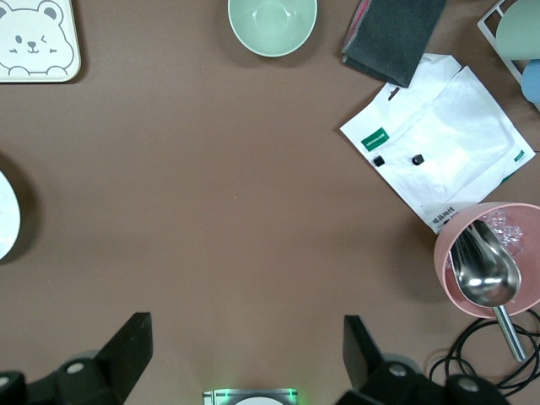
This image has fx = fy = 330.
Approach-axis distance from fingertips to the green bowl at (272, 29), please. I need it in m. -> About 0.349 metres.
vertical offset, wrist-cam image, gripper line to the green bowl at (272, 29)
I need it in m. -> 0.279 metres up.
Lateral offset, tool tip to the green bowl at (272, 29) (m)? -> 0.015 metres right.
